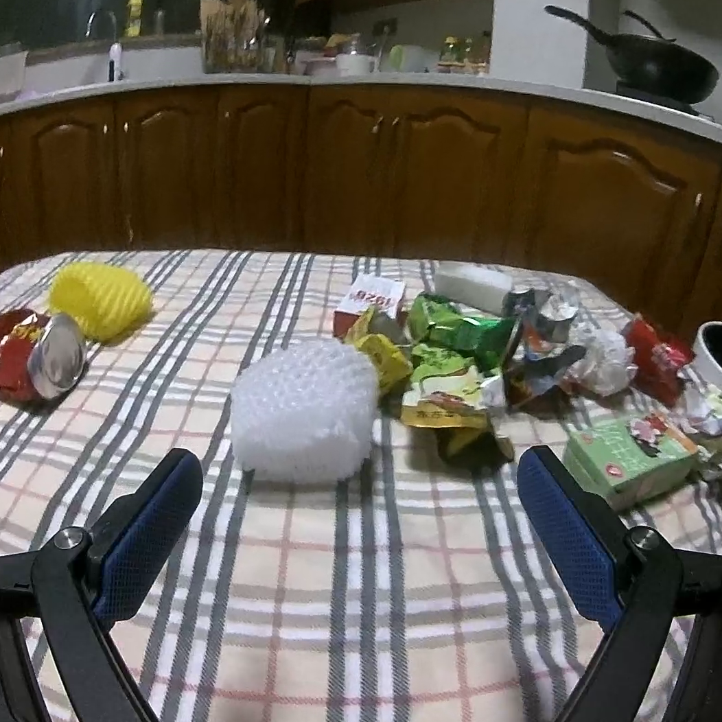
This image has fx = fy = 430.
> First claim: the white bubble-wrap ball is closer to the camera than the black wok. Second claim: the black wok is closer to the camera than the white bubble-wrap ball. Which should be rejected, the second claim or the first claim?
The second claim.
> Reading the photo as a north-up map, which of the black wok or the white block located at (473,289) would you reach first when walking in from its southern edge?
The white block.
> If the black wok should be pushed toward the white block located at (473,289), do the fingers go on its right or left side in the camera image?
Right.
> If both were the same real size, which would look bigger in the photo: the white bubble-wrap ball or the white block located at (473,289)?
The white bubble-wrap ball.
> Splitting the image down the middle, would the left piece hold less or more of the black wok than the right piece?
Less.
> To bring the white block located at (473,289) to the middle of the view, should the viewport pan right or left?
Right.
